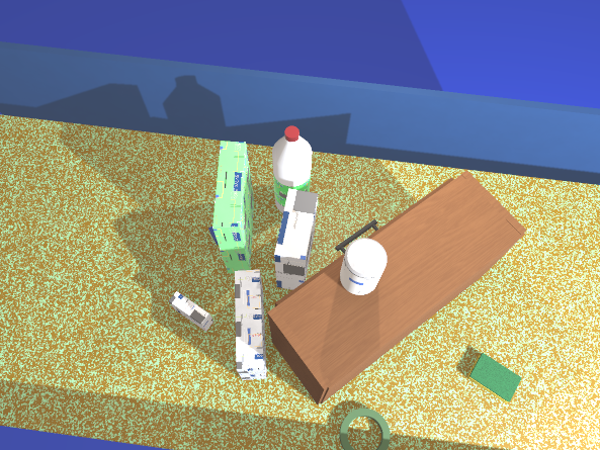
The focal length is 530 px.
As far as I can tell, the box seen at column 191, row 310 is 117.5 cm from the camera.
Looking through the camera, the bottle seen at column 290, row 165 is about 113.9 cm away.
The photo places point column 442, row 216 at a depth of 107.1 cm.
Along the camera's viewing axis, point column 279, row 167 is 115.5 cm out.
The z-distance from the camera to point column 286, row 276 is 119.1 cm.
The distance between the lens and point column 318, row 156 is 143.2 cm.
